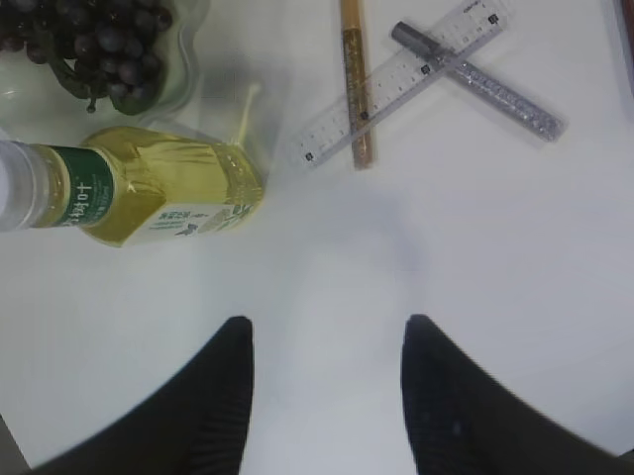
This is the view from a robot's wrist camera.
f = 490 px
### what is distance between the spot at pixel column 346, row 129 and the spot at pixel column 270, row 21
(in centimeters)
10.9

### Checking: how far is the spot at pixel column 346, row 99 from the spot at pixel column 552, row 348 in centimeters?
22.0

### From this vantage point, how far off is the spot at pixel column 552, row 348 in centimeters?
32.3

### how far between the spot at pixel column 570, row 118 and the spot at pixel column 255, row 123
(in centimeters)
22.4

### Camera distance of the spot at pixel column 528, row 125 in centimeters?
31.2

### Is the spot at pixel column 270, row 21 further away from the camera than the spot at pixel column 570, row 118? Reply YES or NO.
YES.

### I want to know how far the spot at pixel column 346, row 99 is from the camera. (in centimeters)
35.3

